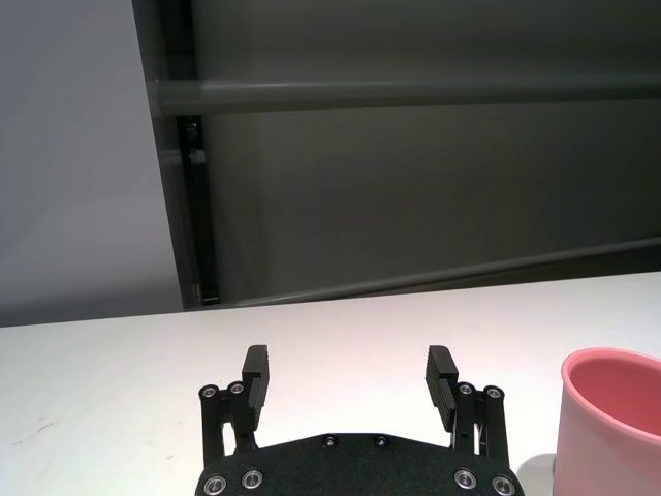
Query: How far from the camera would you say point (389, 16) is, in m? Just the number.
Result: 0.799
Query: How far off is point (606, 143) from whoever took this picture, in m? Just the number.
Result: 1.041
Query: Looking at this photo, would you say point (256, 137) is nearer to the camera than point (620, 146)? Return a boolean.
Result: True
